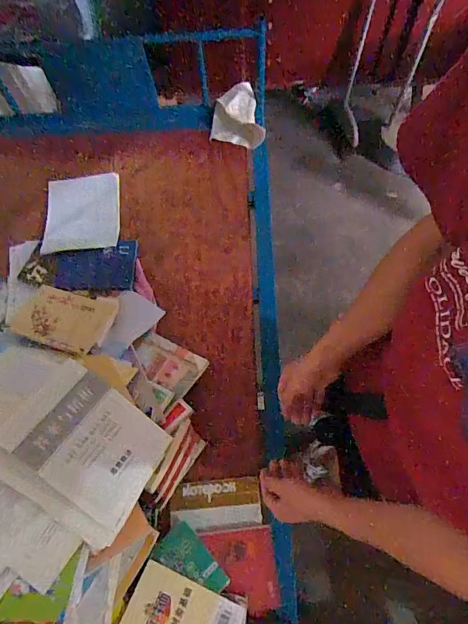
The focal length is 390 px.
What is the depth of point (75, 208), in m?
1.083
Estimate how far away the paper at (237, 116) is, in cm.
111.6
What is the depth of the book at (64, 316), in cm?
93.8
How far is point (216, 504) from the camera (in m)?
0.848
